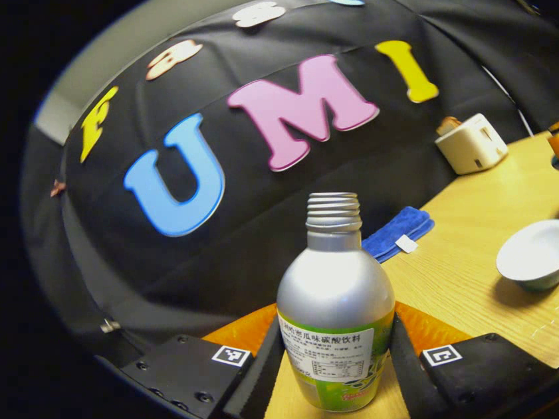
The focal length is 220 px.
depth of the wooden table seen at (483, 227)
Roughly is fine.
Approximately 0.23 meters.
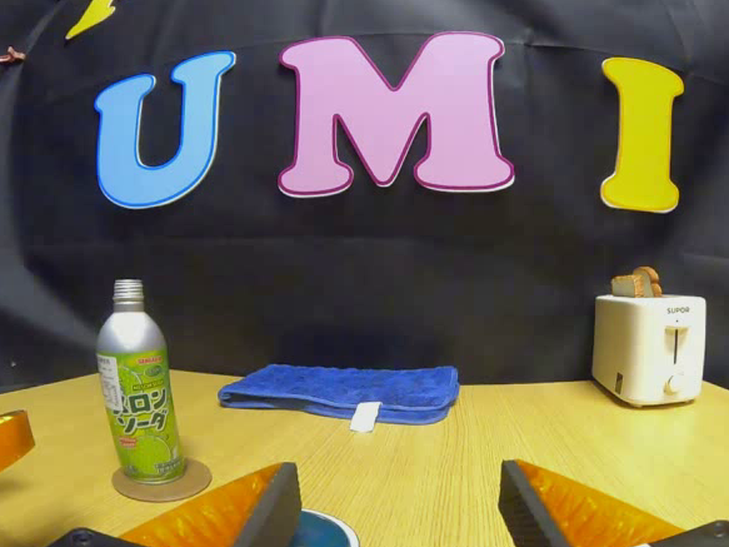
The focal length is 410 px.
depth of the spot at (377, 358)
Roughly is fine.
Approximately 0.68 meters.
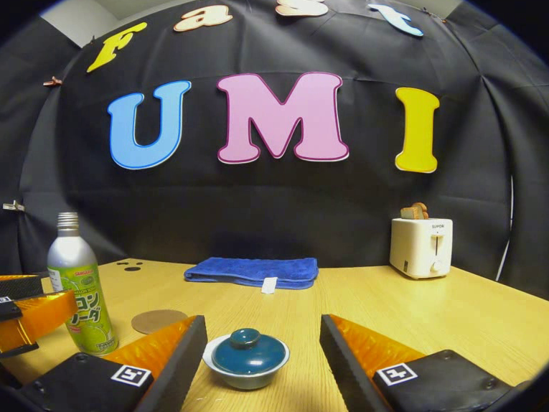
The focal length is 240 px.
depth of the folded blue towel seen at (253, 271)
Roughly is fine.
Approximately 0.59 meters.
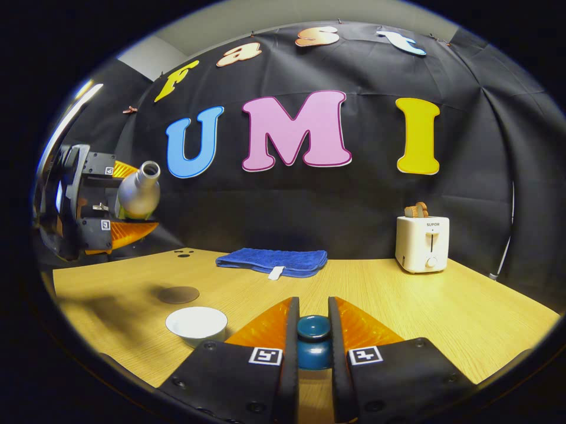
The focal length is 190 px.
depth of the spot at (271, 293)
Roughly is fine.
Approximately 0.39 meters.
